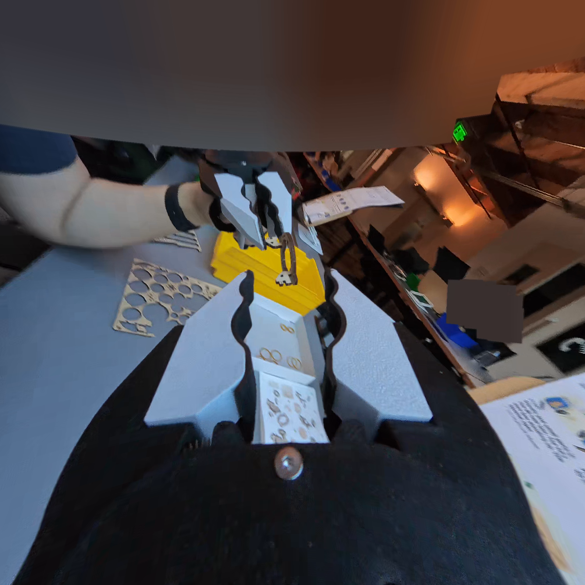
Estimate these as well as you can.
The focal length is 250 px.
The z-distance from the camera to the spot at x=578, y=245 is 362.4 cm.
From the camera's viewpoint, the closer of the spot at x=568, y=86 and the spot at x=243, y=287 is the spot at x=243, y=287.
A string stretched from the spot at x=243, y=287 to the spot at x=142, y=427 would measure 6.8 cm.
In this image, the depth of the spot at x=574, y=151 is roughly 361.8 cm.
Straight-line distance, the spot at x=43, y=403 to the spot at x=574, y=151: 596.8 cm.
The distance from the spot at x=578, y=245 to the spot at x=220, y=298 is 556.4 cm.
